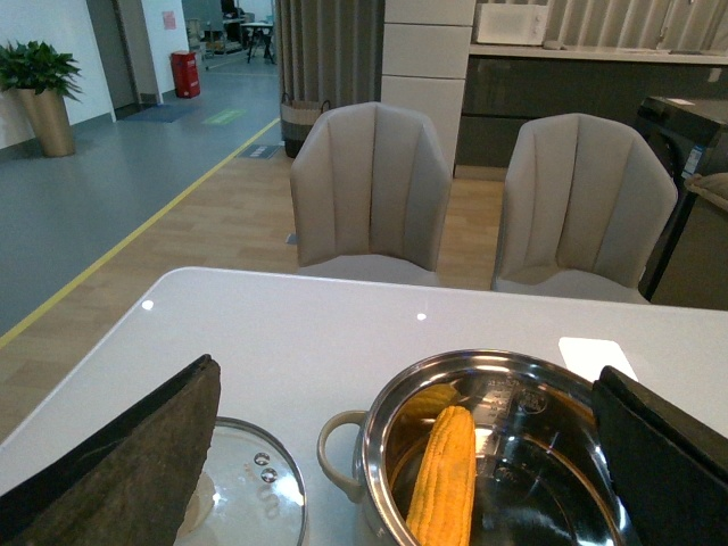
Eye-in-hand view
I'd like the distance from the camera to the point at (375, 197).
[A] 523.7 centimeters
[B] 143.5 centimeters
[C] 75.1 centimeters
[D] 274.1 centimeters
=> B
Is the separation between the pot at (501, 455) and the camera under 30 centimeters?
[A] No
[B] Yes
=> A
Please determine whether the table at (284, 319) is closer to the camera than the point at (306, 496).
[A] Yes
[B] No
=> B
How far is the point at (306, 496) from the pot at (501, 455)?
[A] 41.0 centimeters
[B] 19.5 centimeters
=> B
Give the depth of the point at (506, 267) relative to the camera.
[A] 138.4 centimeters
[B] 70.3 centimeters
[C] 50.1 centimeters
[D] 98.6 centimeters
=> A
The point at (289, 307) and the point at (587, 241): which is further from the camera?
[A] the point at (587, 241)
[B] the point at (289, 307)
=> A
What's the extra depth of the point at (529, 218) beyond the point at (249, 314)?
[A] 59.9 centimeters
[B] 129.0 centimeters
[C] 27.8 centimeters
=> A
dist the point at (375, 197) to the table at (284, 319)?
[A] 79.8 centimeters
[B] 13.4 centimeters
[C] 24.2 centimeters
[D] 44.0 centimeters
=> A
